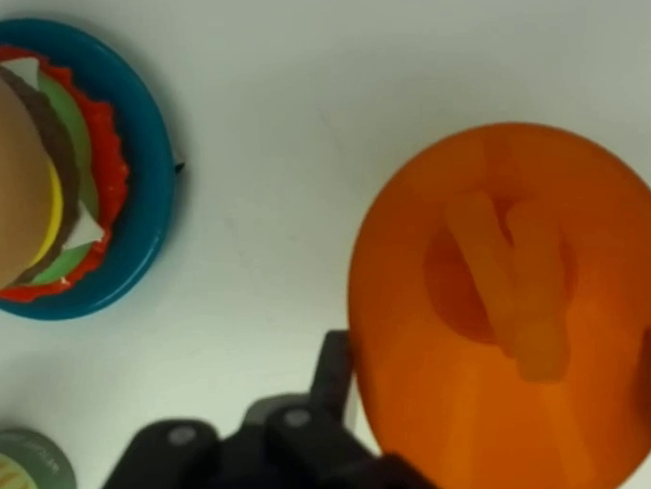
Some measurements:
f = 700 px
Prompt: From where this photo was taken, how far away is the surface at (x=534, y=178)?
Response: About 14.3 centimetres

Prompt: Would you say the surface at (x=54, y=161) is behind the surface at (x=19, y=337), depth-wise, from the camera's view? (yes/no)
Response: No

Prompt: Where along the depth axis is the surface at (x=538, y=21), counting from the camera?
Response: About 20.9 centimetres

